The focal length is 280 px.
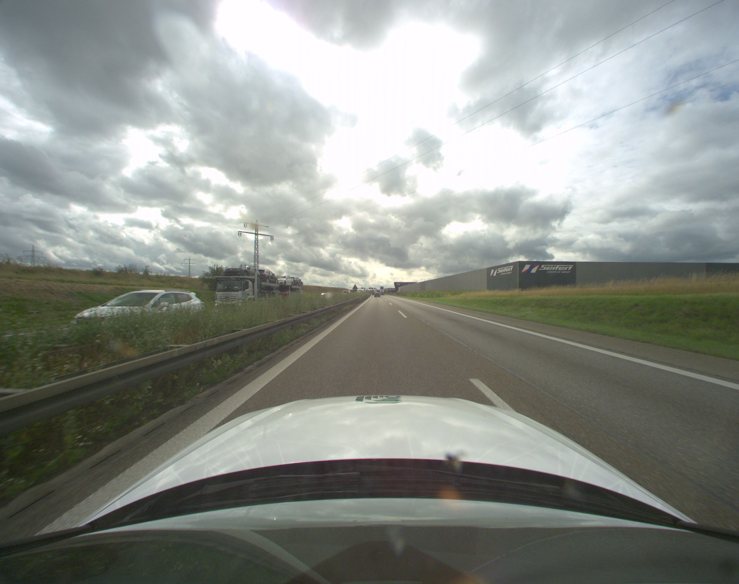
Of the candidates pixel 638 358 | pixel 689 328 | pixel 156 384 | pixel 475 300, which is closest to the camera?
pixel 156 384

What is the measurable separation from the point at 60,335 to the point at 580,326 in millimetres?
15097

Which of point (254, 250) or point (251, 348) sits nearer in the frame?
point (251, 348)

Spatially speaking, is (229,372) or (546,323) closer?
(229,372)

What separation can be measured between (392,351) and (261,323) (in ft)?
11.6

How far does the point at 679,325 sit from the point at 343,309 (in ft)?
60.1

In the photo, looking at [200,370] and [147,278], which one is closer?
[200,370]

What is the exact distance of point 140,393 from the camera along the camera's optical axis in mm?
3530

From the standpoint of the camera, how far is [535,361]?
5.85 meters

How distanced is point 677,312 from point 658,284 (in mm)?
5623

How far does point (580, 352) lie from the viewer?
6.63 m

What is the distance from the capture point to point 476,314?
18.0 m

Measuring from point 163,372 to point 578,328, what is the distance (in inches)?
523

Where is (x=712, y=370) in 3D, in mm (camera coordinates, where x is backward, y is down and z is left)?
(-5100, 1464, -6228)

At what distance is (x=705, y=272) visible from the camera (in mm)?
14380

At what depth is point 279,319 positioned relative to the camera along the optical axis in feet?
27.3

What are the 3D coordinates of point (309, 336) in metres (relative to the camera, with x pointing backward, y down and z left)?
(-10.10, 1.65, 2.39)

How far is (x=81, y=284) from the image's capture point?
20818 millimetres

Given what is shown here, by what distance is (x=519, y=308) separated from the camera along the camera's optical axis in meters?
20.5

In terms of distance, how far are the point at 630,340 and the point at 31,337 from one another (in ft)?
44.2

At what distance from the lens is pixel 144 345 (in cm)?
414

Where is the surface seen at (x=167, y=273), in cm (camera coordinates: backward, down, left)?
(-3860, -235, 2897)

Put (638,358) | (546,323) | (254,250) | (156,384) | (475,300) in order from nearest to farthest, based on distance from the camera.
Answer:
1. (156,384)
2. (638,358)
3. (546,323)
4. (475,300)
5. (254,250)
